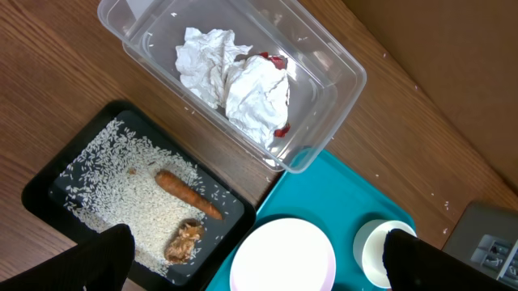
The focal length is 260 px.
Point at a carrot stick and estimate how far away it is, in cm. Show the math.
Location: (171, 184)
Edge pixels: (158, 174), (219, 219)
Size in the image = √((219 - 158)² + (219 - 174)²) = 76 px
Actual size ≈ 11.7 cm
Distance from the camera = focal length × actual size / size in the image = 260 × 11.7 / 76 = 40.0 cm
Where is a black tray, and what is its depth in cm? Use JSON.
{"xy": [42, 199], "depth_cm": 36.0}
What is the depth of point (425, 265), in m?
0.073
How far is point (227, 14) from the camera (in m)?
0.425
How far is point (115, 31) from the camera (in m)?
0.304
